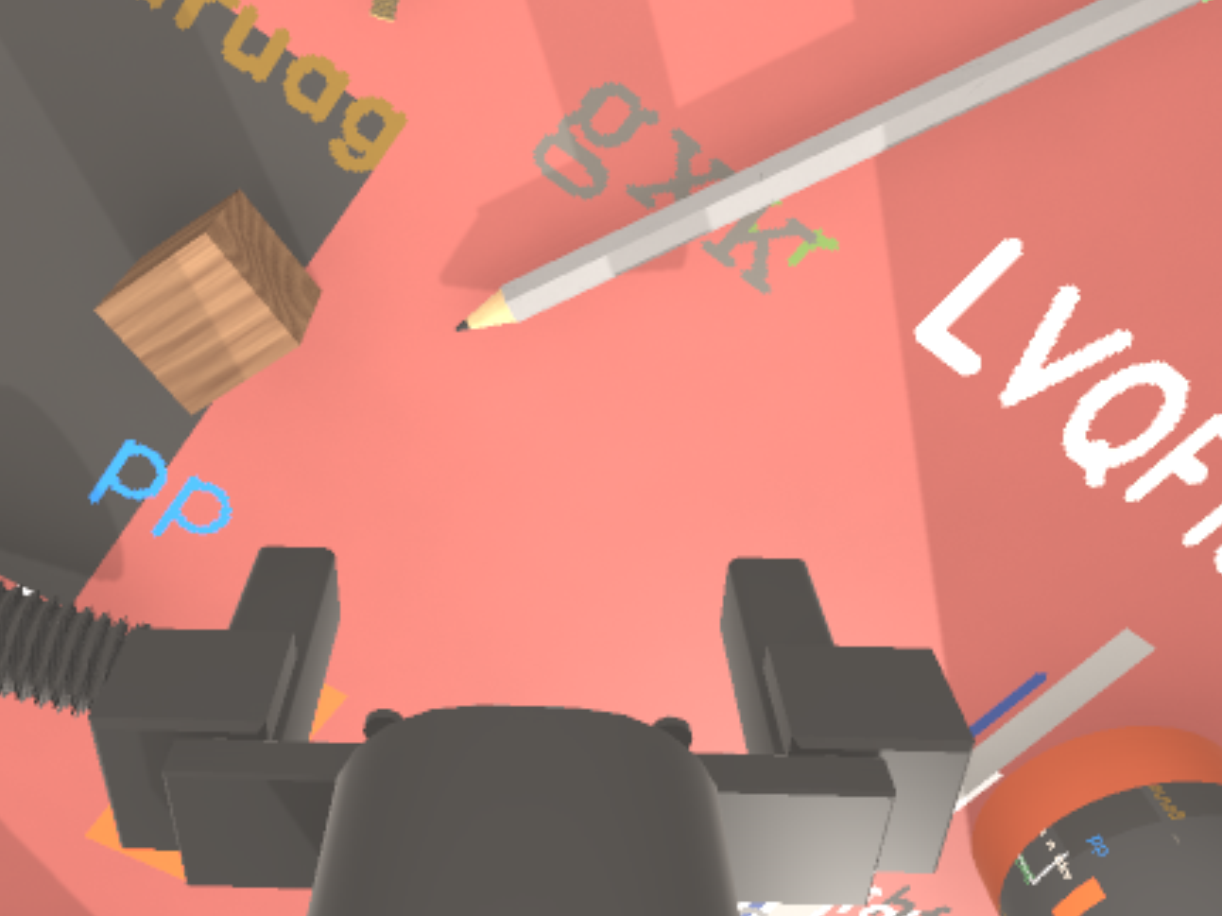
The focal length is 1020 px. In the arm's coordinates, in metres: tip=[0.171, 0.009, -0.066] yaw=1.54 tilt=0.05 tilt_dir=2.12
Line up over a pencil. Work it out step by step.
Pencil: at (900, 117)
Spot straight below the gripper: (526, 502)
Gap right in the image ~ 0.057 m
Gap up in the image ~ 0.077 m
Image right, in the arm's axes = (cos(yaw), sin(yaw)) = (cos(1.54), sin(1.54)) = (0.031, 1.000)
Image up, in the arm's axes = (-sin(yaw), cos(yaw)) = (-1.000, 0.031)
Move = gap right * image right + gap up * image up = 0.057 * (0.031, 1.000) + 0.077 * (-1.000, 0.031) = (-0.075, 0.059) m
New position = tip + move = (0.171, 0.009) + (-0.075, 0.059) = (0.096, 0.068) m
Length of the move = sqrt((-0.075)**2 + 0.059**2) = 0.095 m
Lined up to begin with (within 0.02 m)? 0.095 >= 0.02, so no
